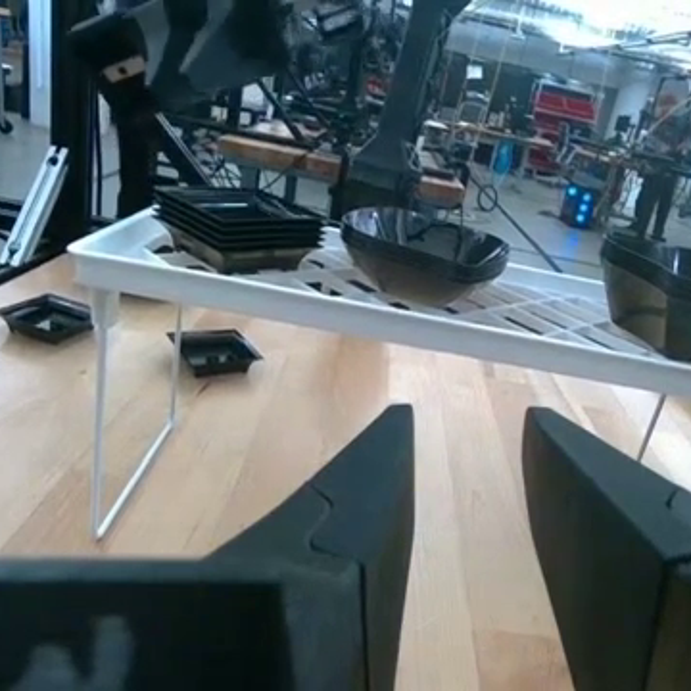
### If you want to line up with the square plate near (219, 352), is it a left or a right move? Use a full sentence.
To grasp the square plate near (219, 352), the jaws have to slide left.

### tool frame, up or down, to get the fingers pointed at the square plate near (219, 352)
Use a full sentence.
In the gripper's own frame, the vertical direction toward the square plate near (219, 352) is down.

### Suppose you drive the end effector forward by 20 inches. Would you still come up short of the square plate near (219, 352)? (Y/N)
N

